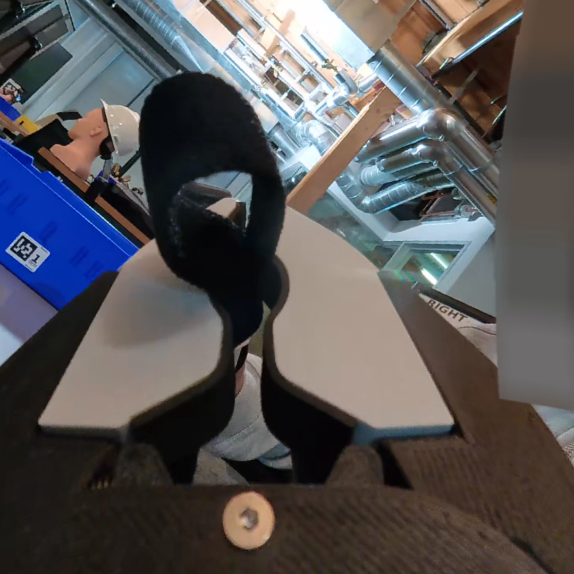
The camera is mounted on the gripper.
Which is closest to the camera between the point at (217, 426) and the blue bin seen at (22, 216)? Reply in plain English.
Answer: From the camera's viewpoint, the closer of the point at (217, 426) and the blue bin seen at (22, 216) is the point at (217, 426).
Distance from the point at (109, 118) to the black fabric strap seen at (203, 138)? Round it. Reply in plain English.
Answer: The 3D distance between the black fabric strap seen at (203, 138) and the point at (109, 118) comes to 1.92 m.
Would you say the point at (325, 123) sits under 9 m away from the camera? True or false?
Answer: True
Give the depth of the black fabric strap seen at (203, 138) relative to the camera. Round it. Reply in plain English.
Answer: The distance from the camera to the black fabric strap seen at (203, 138) is 0.07 m.
Depth of the point at (496, 495) from the viewer? Round it. Reply in plain English.
Answer: From the lens, the point at (496, 495) is about 0.06 m away.
